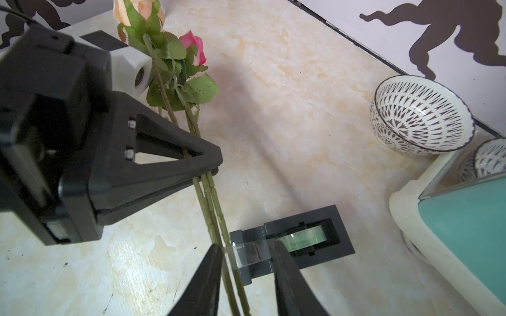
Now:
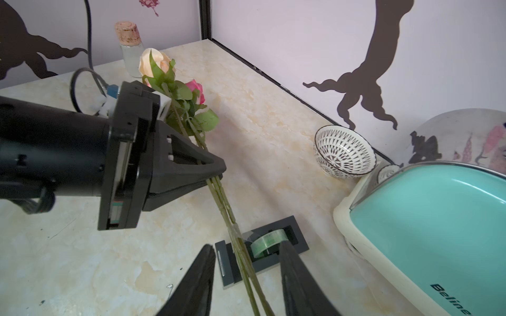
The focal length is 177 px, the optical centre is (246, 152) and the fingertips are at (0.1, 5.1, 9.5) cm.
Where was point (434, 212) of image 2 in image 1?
out of view
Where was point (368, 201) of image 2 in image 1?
[453, 194]
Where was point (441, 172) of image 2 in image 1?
out of view
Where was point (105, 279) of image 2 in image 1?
[120, 249]
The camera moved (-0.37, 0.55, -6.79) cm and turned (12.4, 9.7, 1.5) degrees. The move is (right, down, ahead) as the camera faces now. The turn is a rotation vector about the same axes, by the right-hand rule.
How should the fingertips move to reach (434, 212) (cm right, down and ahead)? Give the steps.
Match in image 1: out of view, so can't triangulate
Depth by eye ≈ 18.6 cm
Right of the camera ≈ 19.8 cm
Down from the camera ≈ 6.0 cm
From the fingertips = (right, down, depth) - fingertips = (19.8, 6.0, 18.6) - (0.1, 5.1, 9.5) = (19.7, 0.9, 9.1) cm
Between the fingers? no
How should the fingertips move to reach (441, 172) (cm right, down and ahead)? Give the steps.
Match in image 1: out of view, so can't triangulate
Depth by eye ≈ 17.5 cm
Right of the camera = (x - centre x) * depth / focal length = (441 - 246) * 17.5 / 177 = 19.3 cm
Down from the camera = (y - centre y) * depth / focal length = (172 - 152) * 17.5 / 177 = 2.0 cm
From the fingertips = (right, down, depth) - fingertips = (19.3, 2.0, 17.5) - (0.1, 5.1, 9.5) = (19.2, -3.1, 8.0) cm
Between the fingers? no
